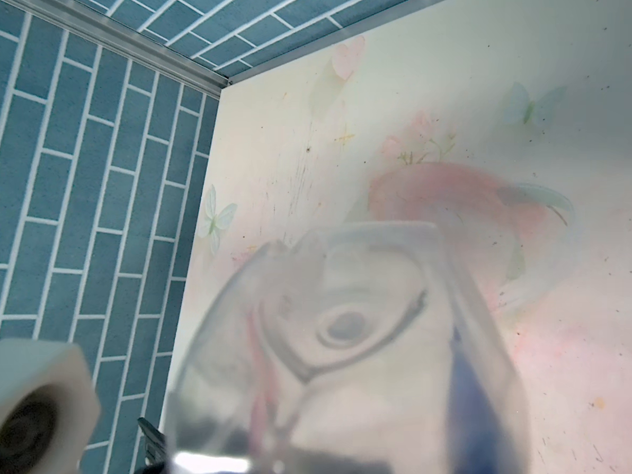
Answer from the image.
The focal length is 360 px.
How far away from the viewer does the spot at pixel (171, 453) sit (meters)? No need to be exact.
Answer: 0.11
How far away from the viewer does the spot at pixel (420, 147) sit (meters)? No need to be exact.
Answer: 0.32
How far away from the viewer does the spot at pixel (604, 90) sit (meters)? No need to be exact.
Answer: 0.21
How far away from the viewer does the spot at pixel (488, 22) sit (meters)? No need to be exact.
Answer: 0.28
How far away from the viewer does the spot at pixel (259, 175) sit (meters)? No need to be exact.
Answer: 0.52
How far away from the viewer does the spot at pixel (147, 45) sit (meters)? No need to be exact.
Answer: 0.60
